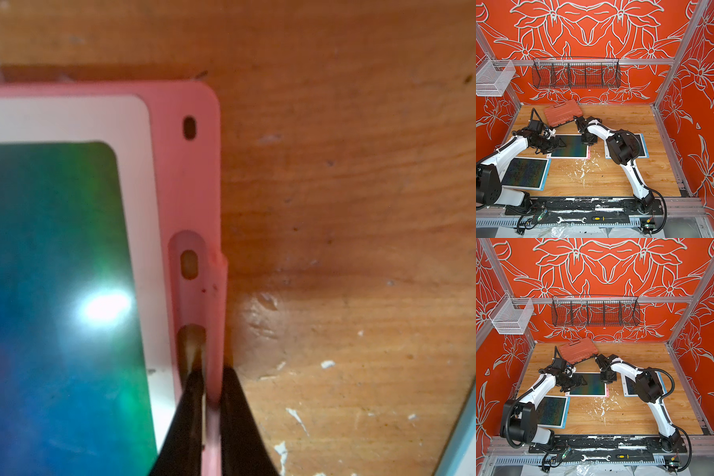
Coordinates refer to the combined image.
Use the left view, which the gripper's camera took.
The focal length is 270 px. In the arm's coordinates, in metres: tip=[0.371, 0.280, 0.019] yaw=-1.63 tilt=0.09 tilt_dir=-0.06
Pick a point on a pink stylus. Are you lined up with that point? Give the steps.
Pink stylus: pixel (216, 326)
Spot straight below the gripper: (215, 386)
Error right in the image ≈ 0.000 m
Error up in the image ≈ 0.027 m
Image right, in the arm's axes = (cos(yaw), sin(yaw)) = (cos(-1.63), sin(-1.63)) = (-0.059, -0.998)
Image up, in the arm's axes = (-sin(yaw), cos(yaw)) = (0.998, -0.059)
Move = error right * image right + error up * image up = 0.000 * (-0.059, -0.998) + 0.027 * (0.998, -0.059) = (0.027, -0.002) m
Target = tip + move = (0.371, 0.280) + (0.027, -0.002) = (0.398, 0.278) m
Distance to move = sqrt(0.027^2 + (-0.002)^2) = 0.027 m
Lined up (within 0.02 m)? 0.027 >= 0.02, so no
